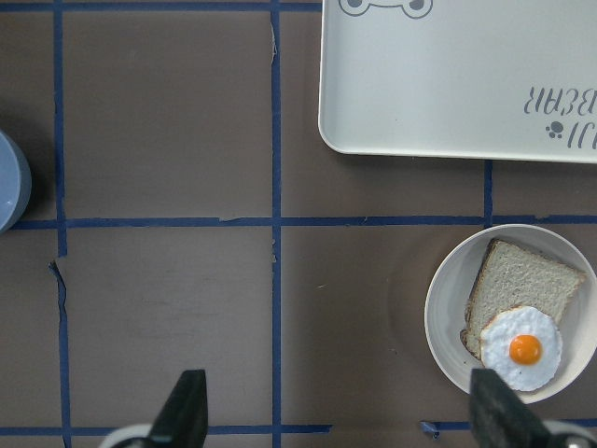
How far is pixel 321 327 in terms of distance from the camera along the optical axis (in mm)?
492

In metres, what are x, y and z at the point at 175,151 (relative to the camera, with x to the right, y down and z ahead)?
(-0.141, -0.080, 0.481)

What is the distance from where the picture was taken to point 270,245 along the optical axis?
48.7 cm

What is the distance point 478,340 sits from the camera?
18.69 inches

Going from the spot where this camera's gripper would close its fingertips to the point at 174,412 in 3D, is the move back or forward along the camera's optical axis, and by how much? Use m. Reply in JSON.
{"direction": "back", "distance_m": 0.042}

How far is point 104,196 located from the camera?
48.2 centimetres

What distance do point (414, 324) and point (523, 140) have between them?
0.24 metres

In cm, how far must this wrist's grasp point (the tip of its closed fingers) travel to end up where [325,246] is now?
33.0

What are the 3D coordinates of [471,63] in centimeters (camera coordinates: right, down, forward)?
(18.9, -17.8, 48.2)

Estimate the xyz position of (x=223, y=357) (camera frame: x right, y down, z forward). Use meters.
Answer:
(-0.090, 0.152, 0.491)

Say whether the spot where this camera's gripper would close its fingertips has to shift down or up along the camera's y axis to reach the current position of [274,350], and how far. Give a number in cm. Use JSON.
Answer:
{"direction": "down", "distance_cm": 8.7}

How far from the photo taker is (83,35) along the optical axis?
1.557ft

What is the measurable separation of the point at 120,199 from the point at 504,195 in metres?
0.43

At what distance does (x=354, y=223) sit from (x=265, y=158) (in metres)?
0.12

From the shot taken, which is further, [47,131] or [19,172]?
[47,131]

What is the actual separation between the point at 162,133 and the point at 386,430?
0.42 metres

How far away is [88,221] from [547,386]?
1.780ft

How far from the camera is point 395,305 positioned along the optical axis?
19.36 inches

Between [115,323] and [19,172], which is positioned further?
[115,323]

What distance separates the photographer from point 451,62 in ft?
1.58

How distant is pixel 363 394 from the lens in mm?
495

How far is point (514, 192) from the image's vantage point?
49.0cm

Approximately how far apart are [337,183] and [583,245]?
29.2 centimetres

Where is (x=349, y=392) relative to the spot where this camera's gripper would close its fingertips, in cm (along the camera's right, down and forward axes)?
(4.2, 13.6, 33.5)

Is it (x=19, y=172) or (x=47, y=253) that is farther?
(x=47, y=253)
